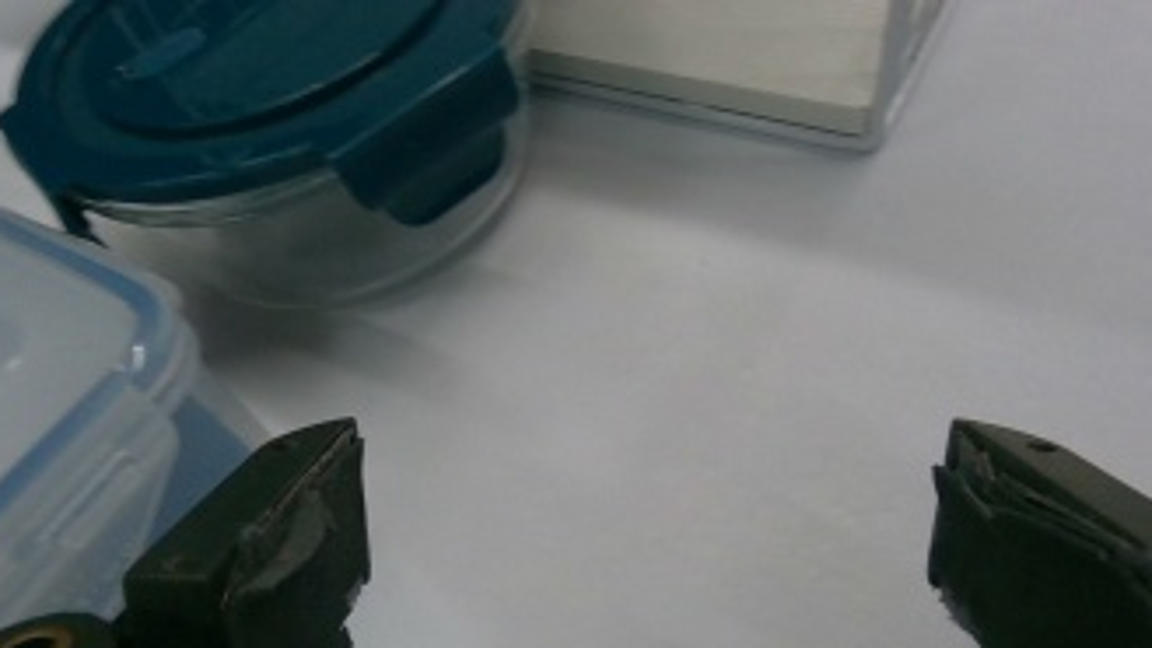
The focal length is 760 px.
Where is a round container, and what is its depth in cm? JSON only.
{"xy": [271, 141], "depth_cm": 17.6}
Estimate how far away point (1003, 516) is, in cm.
8.2
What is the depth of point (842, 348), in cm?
19.9
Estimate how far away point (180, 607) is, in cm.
6.4
